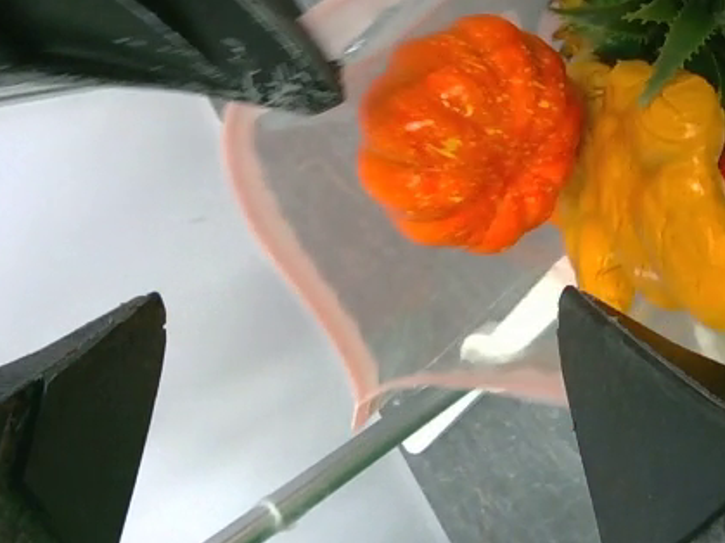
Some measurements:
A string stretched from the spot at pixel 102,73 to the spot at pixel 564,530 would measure 598 mm.
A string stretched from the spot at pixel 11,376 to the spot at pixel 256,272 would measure 734 mm.
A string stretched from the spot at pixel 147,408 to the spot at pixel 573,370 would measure 86 mm.
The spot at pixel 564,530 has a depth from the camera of 631 mm.
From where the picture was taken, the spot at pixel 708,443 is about 85 mm away.
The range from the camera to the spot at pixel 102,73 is 168 mm.
